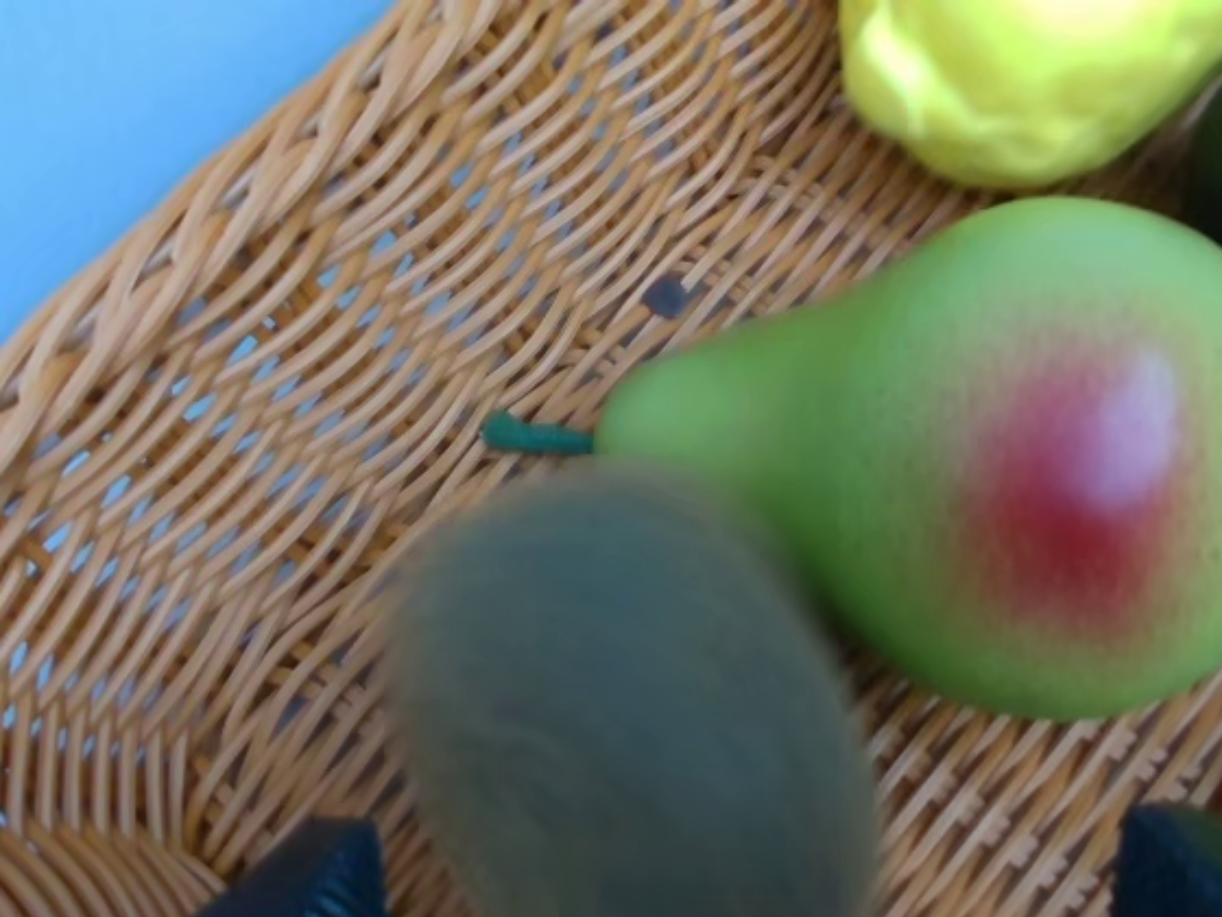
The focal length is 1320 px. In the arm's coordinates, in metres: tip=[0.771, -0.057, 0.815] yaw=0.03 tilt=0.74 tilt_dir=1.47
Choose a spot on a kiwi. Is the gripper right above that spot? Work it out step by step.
Kiwi: pixel (633, 776)
Where the gripper would land: (703, 882)
Gap right in the picture ~ -0.009 m
Gap up in the picture ~ 0.012 m
Picture right, in the arm's axes = (cos(yaw), sin(yaw)) = (cos(0.03), sin(0.03)) = (1.000, 0.030)
Picture up, in the arm's axes = (-sin(yaw), cos(yaw)) = (-0.030, 1.000)
Move = gap right * picture right + gap up * picture up = -0.009 * (1.000, 0.030) + 0.012 * (-0.030, 1.000) = (-0.009, 0.012) m
Goal = tip + move = (0.771, -0.057) + (-0.009, 0.012) = (0.762, -0.045) m
Distance to move = sqrt((-0.009)**2 + 0.012**2) = 0.015 m
Lined up (within 0.02 m)? 0.015 < 0.02, so yes
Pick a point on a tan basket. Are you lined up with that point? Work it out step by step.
Tan basket: pixel (262, 437)
Where the gripper would land: (703, 882)
Gap right in the picture ~ -0.062 m
Gap up in the picture ~ 0.067 m
Picture right, in the arm's axes = (cos(yaw), sin(yaw)) = (cos(0.03), sin(0.03)) = (1.000, 0.030)
Picture up, in the arm's axes = (-sin(yaw), cos(yaw)) = (-0.030, 1.000)
Move = gap right * picture right + gap up * picture up = -0.062 * (1.000, 0.030) + 0.067 * (-0.030, 1.000) = (-0.064, 0.065) m
Goal = tip + move = (0.771, -0.057) + (-0.064, 0.065) = (0.707, 0.008) m
Distance to move = sqrt((-0.064)**2 + 0.065**2) = 0.091 m
Lined up (within 0.02 m)? 0.091 >= 0.02, so no
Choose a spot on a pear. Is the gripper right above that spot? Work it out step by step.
Pear: pixel (1026, 459)
Where the gripper would land: (703, 882)
Gap right in the picture ~ 0.038 m
Gap up in the picture ~ 0.048 m
Picture right, in the arm's axes = (cos(yaw), sin(yaw)) = (cos(0.03), sin(0.03)) = (1.000, 0.030)
Picture up, in the arm's axes = (-sin(yaw), cos(yaw)) = (-0.030, 1.000)
Move = gap right * picture right + gap up * picture up = 0.038 * (1.000, 0.030) + 0.048 * (-0.030, 1.000) = (0.037, 0.049) m
Goal = tip + move = (0.771, -0.057) + (0.037, 0.049) = (0.808, -0.008) m
Distance to move = sqrt(0.037**2 + 0.049**2) = 0.061 m
Lined up (within 0.02 m)? 0.061 >= 0.02, so no
